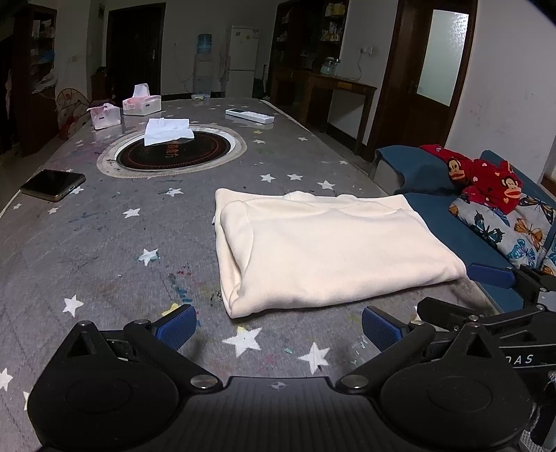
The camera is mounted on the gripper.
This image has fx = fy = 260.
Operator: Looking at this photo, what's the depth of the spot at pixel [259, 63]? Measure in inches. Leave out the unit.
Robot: 155.3
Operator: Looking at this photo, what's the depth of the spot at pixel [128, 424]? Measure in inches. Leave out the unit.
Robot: 1.5
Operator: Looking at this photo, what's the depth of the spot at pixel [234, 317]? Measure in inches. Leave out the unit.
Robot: 7.3
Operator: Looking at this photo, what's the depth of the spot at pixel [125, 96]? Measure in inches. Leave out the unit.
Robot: 137.3
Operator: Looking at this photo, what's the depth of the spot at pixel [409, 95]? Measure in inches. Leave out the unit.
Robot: 78.2
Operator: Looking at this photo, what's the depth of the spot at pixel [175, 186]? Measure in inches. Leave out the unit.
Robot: 13.5
